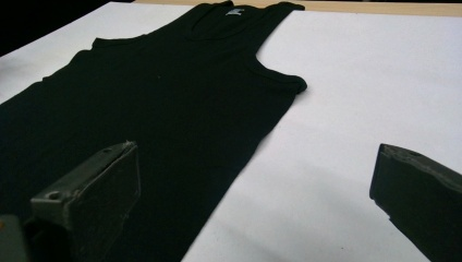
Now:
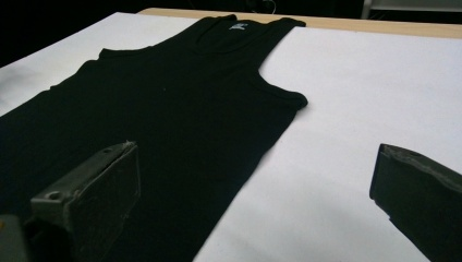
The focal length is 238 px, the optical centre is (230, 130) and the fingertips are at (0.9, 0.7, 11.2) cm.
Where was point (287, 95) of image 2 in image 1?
[286, 79]
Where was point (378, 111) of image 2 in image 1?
[379, 95]
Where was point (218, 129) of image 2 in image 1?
[214, 115]
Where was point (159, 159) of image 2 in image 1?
[154, 148]
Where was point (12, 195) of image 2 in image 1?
[4, 187]
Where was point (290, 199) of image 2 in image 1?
[289, 185]
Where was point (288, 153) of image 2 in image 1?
[286, 138]
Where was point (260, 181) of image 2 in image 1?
[258, 167]
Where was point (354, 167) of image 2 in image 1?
[354, 154]
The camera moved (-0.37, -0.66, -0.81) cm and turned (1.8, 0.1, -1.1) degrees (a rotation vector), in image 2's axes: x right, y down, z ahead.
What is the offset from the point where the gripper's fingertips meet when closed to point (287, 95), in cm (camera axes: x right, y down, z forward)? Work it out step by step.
Match in image 1: (286, 79)
Lens distortion: small
Corrected for the turn = (286, 79) rotated by (-1.8, -0.1, 1.1) degrees = (286, 88)
Shift in y = 88 - 95 = -7 px, too small to triangulate
Estimated depth ≈ 25.9 cm
Right of the camera = (x - centre x) · depth / focal length = (287 - 230) · 25.9 / 238 = 6.2 cm
Down from the camera = (y - centre y) · depth / focal length = (95 - 130) · 25.9 / 238 = -3.8 cm
Offset = (right, down, depth) - fingertips = (6.2, -3.8, 25.9) - (0.9, 0.7, 11.2) = (5.3, -4.5, 14.7) cm
Would closing now pinch that exact spot? no
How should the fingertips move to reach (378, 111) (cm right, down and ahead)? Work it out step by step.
Match in image 1: (379, 95)
Lens distortion: small
Corrected for the turn = (379, 95) rotated by (-1.8, -0.1, 1.1) degrees = (378, 105)
Shift in y = 105 - 111 = -6 px, too small to triangulate
Estimated depth ≈ 22.6 cm
Right of the camera = (x - centre x) · depth / focal length = (378 - 230) · 22.6 / 238 = 14.1 cm
Down from the camera = (y - centre y) · depth / focal length = (111 - 130) · 22.6 / 238 = -1.8 cm
Offset = (right, down, depth) - fingertips = (14.1, -1.8, 22.6) - (0.9, 0.7, 11.2) = (13.2, -2.5, 11.4) cm
Would closing now pinch that exact spot? no
